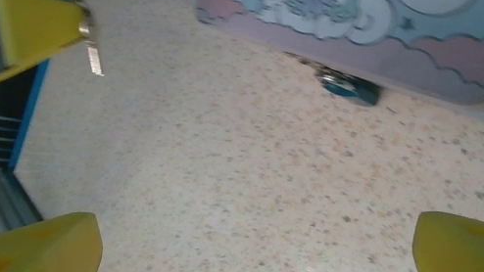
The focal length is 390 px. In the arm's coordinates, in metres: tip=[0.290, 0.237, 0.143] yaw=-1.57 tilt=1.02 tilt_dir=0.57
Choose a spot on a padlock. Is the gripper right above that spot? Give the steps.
Padlock: at (347, 85)
Spot straight below the gripper: (435, 227)
Error right in the picture ≈ -0.022 m
Error up in the picture ≈ 0.069 m
Picture right, in the arm's axes = (cos(yaw), sin(yaw)) = (cos(-1.57), sin(-1.57)) = (0.001, -1.000)
Picture up, in the arm's axes = (-sin(yaw), cos(yaw)) = (1.000, 0.001)
Move = error right × picture right + error up × picture up = -0.022 × (0.001, -1.000) + 0.069 × (1.000, 0.001) = (0.069, 0.022) m
Target = tip + move = (0.290, 0.237) + (0.069, 0.022) = (0.359, 0.259) m
Distance to move = √(0.069² + 0.022²) = 0.072 m
Lined up (within 0.02 m)? 0.072 ≥ 0.02, so no
